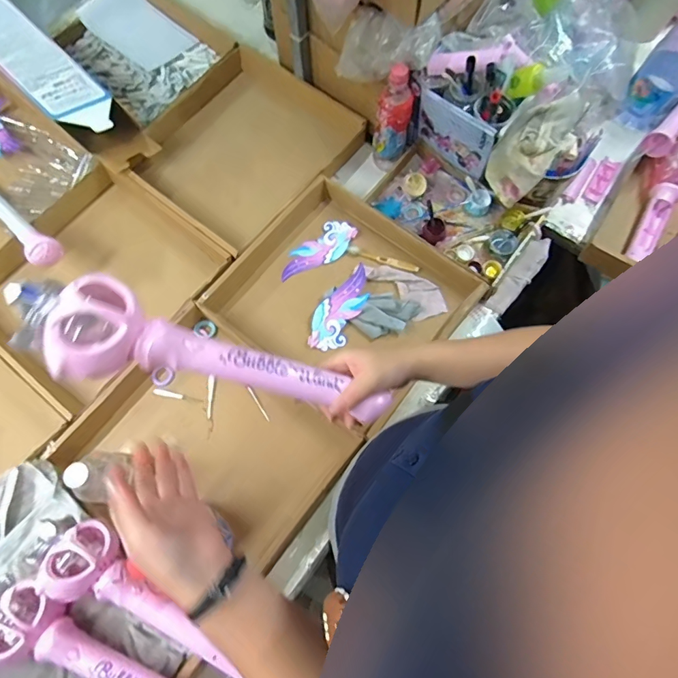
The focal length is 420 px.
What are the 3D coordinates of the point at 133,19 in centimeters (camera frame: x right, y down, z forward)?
(-46.0, -71.4, 92.6)

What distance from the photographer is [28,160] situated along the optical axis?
32.76 inches

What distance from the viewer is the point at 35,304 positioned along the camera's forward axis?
35.3 cm

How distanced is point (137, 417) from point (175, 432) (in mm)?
67

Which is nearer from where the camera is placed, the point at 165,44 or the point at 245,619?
the point at 245,619

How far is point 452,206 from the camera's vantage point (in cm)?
83.5

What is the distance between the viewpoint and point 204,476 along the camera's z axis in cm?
68.6

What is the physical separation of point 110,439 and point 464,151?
2.610 feet

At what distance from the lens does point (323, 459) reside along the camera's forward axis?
26.39 inches

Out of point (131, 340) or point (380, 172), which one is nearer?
point (131, 340)

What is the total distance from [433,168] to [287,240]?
0.339m

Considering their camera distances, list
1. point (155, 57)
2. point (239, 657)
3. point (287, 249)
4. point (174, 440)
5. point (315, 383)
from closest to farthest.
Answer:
point (239, 657), point (315, 383), point (174, 440), point (287, 249), point (155, 57)

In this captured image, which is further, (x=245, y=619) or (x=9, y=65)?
(x=9, y=65)

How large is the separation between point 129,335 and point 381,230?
555mm

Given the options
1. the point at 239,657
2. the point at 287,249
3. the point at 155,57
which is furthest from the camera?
the point at 155,57

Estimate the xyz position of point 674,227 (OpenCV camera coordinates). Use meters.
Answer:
(0.675, -0.224, 0.861)

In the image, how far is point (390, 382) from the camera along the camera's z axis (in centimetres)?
46.3

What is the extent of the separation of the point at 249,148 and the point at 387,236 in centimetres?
34.5

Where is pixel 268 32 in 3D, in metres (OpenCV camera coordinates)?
(-0.159, -0.686, 0.935)

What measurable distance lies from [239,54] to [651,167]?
2.863 ft

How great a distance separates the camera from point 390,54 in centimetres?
66.2

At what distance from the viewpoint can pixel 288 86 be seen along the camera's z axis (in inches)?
34.18

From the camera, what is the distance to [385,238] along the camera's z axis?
0.825 m
